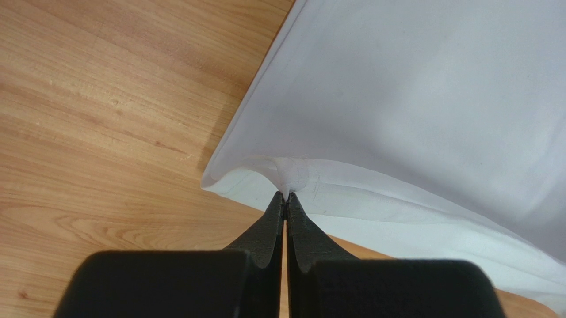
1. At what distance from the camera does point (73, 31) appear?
15 centimeters.
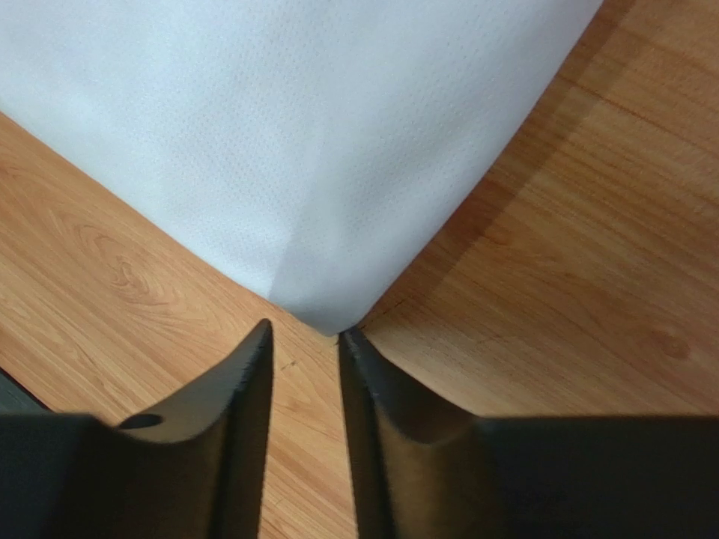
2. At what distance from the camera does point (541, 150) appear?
11 centimeters.
